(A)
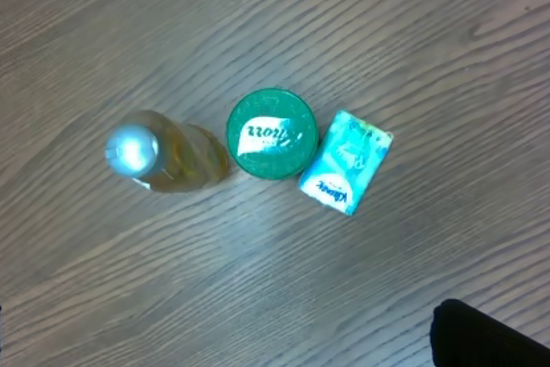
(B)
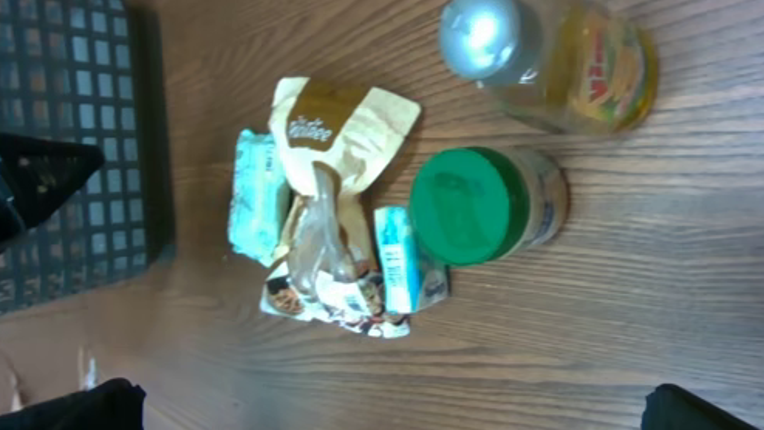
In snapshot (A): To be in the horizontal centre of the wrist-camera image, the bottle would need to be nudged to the right.
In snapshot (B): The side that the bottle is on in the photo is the right.
